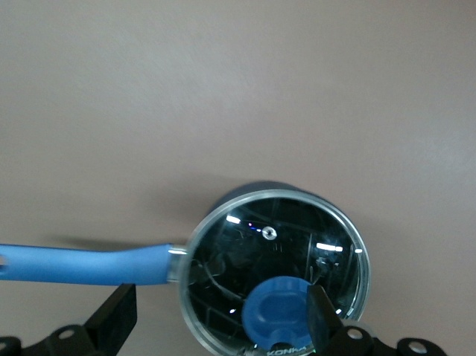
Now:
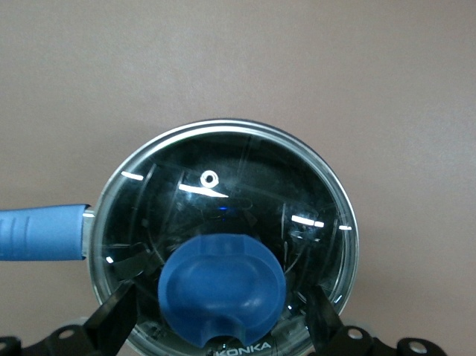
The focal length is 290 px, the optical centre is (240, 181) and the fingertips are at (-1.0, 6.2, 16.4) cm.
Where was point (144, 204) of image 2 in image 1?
[216, 246]
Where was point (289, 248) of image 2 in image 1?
[314, 271]
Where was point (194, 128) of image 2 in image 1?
[252, 195]
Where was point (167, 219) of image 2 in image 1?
[236, 258]
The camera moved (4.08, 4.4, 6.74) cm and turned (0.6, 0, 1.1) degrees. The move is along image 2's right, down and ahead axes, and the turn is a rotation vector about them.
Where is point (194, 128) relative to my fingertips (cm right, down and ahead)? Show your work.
Match in image 1: (252, 195)
Lens distortion: small
Corrected for the turn = (252, 195) rotated by (-0.6, 0, -1.1) degrees = (252, 198)
Parallax in y = 198 − 128 = 70 px
Pixels from centre = 198 − 181 = 17 px
Depth = (focal length × move down − pixels from centre × move ahead) ÷ parallax = (290 × 4.4 − 17 × 6.74) ÷ 70 = (1276 − 114.58) ÷ 70 = 1161.42 ÷ 70 = 16.6 cm
Right of the camera = (x − centre x) × depth ÷ focal length = (194 − 240) × 16.6 ÷ 290 = -2.6 cm
Down from the camera = (y − centre y) × depth ÷ focal length = (128 − 181) × 16.6 ÷ 290 = -3.0 cm
From the fingertips = (right, down, depth) − fingertips = (-2.6, -3.0, 16.6) − (-1.0, 6.2, 16.4) = (-1.6, -9.2, 0.2) cm
Between the fingers? no
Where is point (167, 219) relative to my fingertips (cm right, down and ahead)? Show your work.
Match in image 1: (236, 258)
Lens distortion: small
Corrected for the turn = (236, 258) rotated by (-0.6, 0, -1.1) degrees = (238, 261)
Parallax in x = 238 − 167 = 71 px
Pixels from centre = 238 − 240 = -2 px
Depth = (focal length × move right − pixels from centre × move ahead) ÷ parallax = (290 × 4.08 − (-2) × 6.74) ÷ 71 = (1183.2 − (-13.48)) ÷ 71 = 1196.68 ÷ 71 = 16.9 cm
Right of the camera = (x − centre x) × depth ÷ focal length = (167 − 240) × 16.9 ÷ 290 = -4.3 cm
Down from the camera = (y − centre y) × depth ÷ focal length = (219 − 181) × 16.9 ÷ 290 = 2.2 cm
From the fingertips = (right, down, depth) − fingertips = (-4.3, 2.2, 16.9) − (-1.0, 6.2, 16.4) = (-3.3, -4.0, 0.5) cm
Between the fingers? no
